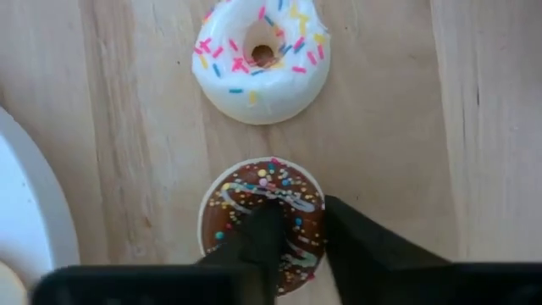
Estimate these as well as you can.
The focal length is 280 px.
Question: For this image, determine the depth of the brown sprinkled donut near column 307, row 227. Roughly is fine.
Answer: 9 centimeters

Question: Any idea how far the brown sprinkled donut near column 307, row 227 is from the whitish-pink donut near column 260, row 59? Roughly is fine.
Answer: 6 centimeters

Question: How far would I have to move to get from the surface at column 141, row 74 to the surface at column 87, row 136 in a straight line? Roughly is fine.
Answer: 4 centimeters

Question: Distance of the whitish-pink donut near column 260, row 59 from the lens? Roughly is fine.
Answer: 10 centimeters

